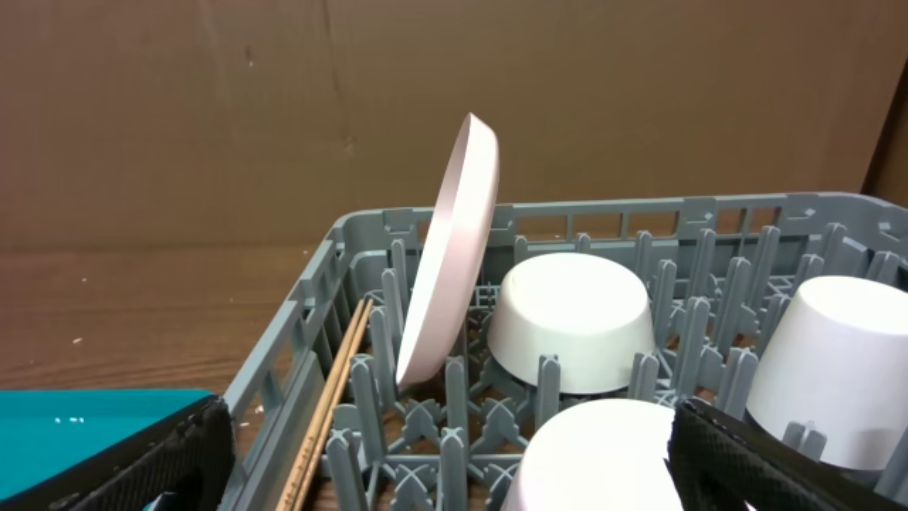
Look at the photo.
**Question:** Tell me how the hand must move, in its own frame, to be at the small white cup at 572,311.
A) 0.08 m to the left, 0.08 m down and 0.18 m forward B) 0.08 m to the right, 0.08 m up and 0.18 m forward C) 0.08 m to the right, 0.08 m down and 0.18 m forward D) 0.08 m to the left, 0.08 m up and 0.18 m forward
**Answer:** C)

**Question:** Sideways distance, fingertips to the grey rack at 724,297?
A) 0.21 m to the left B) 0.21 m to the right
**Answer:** B)

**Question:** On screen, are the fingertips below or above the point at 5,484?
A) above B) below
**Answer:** A)

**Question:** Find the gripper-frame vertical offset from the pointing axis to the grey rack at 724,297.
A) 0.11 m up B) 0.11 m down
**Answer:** B)

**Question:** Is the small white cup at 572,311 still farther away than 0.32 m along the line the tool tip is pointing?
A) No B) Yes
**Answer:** A)

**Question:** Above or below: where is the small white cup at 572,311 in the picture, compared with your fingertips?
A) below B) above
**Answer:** B)

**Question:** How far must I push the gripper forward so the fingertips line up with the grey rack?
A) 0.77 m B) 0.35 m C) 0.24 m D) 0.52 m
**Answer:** C)

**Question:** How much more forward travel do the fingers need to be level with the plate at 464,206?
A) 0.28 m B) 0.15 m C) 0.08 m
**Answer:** B)

